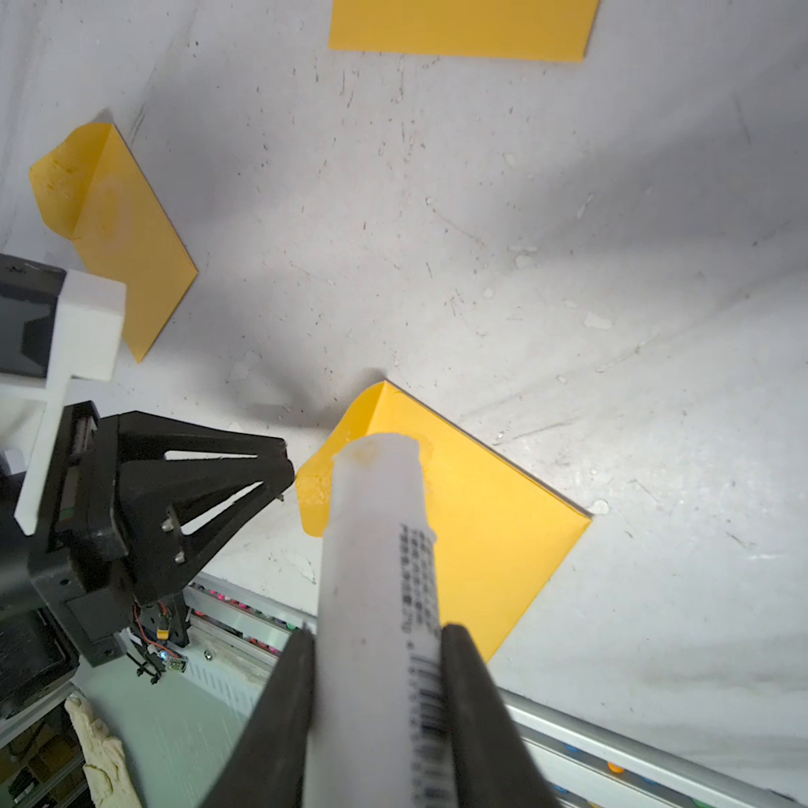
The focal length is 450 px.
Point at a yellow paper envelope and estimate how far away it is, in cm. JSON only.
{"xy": [96, 200], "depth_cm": 32.9}
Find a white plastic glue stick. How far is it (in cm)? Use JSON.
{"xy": [379, 761], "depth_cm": 6.4}
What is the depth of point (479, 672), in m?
0.076
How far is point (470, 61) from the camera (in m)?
0.174
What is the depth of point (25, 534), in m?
0.184
